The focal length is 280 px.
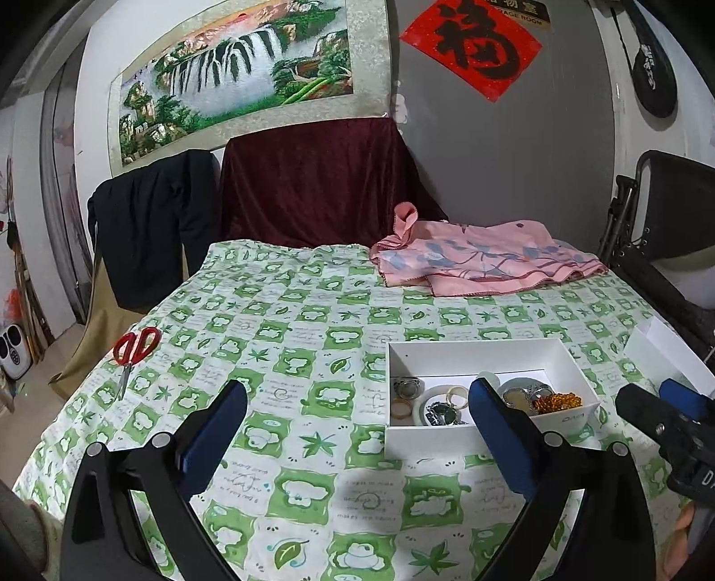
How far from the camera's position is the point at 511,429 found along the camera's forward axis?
0.227 ft

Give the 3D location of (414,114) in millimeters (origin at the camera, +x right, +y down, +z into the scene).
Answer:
(158, -495, 646)

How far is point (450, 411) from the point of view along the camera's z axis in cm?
21.1

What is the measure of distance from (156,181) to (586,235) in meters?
1.402

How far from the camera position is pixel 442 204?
749 millimetres

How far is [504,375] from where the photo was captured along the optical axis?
0.249 meters

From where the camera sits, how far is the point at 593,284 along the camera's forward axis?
1.358 feet

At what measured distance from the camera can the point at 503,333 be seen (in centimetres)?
31.1

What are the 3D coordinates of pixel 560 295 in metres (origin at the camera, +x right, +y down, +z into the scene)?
(0.349, 0.004, 0.381)

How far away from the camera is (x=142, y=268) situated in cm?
68.2

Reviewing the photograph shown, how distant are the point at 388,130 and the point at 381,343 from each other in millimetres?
438

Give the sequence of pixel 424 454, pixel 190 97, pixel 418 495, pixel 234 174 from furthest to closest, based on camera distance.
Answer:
pixel 190 97, pixel 234 174, pixel 424 454, pixel 418 495

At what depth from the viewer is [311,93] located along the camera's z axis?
615 mm

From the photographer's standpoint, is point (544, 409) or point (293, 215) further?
point (293, 215)

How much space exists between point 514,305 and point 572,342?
0.359ft

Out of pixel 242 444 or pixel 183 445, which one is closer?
pixel 183 445

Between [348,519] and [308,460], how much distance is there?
0.059m
